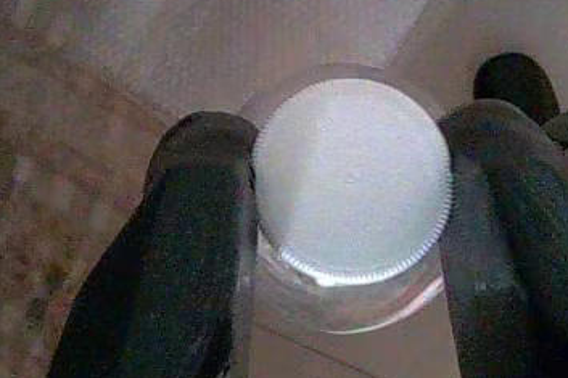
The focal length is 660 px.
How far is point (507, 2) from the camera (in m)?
0.578
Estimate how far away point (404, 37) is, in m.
0.591
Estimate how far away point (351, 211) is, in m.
0.087
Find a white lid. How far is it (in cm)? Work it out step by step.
Pixel: (353, 164)
Opposite edges: (344, 78), (362, 282)
Size in pixels = sqrt((362 - 344)^2 + (282 - 78)^2) = 205 px
True size ≈ 2.7 cm
Depth = focal length * true size / size in pixels = 660 * 2.7 / 205 = 8.7 cm
